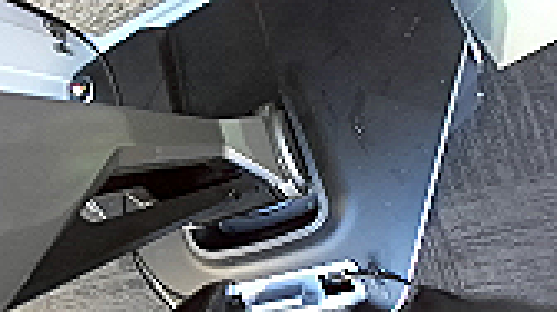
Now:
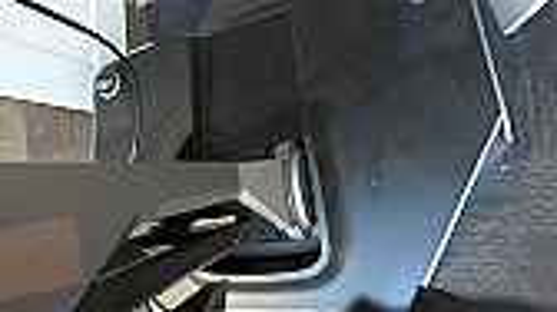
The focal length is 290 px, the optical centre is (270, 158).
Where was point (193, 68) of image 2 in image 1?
[163, 56]
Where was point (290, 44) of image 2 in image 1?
[254, 15]
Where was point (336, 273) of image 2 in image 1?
[338, 224]
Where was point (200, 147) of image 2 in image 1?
hidden
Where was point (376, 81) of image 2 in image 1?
[343, 31]
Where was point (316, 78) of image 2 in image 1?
[285, 40]
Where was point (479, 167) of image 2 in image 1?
[455, 93]
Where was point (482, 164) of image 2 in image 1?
[458, 89]
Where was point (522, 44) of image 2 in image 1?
out of view
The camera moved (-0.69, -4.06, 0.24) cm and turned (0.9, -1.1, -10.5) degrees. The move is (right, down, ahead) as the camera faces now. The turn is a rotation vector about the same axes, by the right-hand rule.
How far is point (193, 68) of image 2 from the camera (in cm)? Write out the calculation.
In image 1: (163, 56)
Lens distortion: small
With the camera's turn undone = (163, 56) rotated by (-0.9, 1.1, 10.5) degrees = (190, 45)
Parallax in y = 45 − 68 = -23 px
Pixels from centre = 45 − 158 = -113 px
Depth = (focal length × move down − pixels from centre × move ahead) / parallax = (290 × (-4.06) − (-113) × 0.24) / (-23) = (-1177.4 − (-27.12)) / (-23) = -1150.28 / (-23) = 50.0 cm
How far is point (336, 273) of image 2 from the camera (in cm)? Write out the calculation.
In image 1: (338, 224)
Lens distortion: small
With the camera's turn undone = (338, 224) rotated by (-0.9, 1.1, 10.5) degrees = (330, 241)
Parallax in y = 241 − 273 = -32 px
Pixels from centre = 241 − 158 = 83 px
Depth = (focal length × move down − pixels from centre × move ahead) / parallax = (290 × (-4.06) − 83 × 0.24) / (-32) = (-1177.4 − 19.92) / (-32) = -1197.32 / (-32) = 37.4 cm
